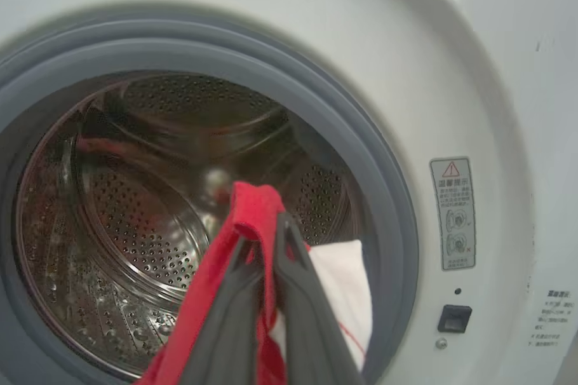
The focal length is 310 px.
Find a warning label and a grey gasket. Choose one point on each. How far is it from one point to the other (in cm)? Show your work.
Warning label: pixel (454, 214), depth ≈ 21.6 cm
Grey gasket: pixel (372, 160), depth ≈ 20.4 cm
Offset across the image ≈ 7.3 cm
Depth offset = 21.6 - 20.4 = 1.2 cm
Straight-line distance = sqrt(offset across the image^2 + depth offset^2) = sqrt(7.3^2 + 1.2^2) = 7.4 cm
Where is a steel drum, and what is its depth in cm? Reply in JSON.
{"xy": [143, 204], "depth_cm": 56.1}
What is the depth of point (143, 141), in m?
0.523
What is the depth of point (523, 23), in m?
0.176
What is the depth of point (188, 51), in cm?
18.1
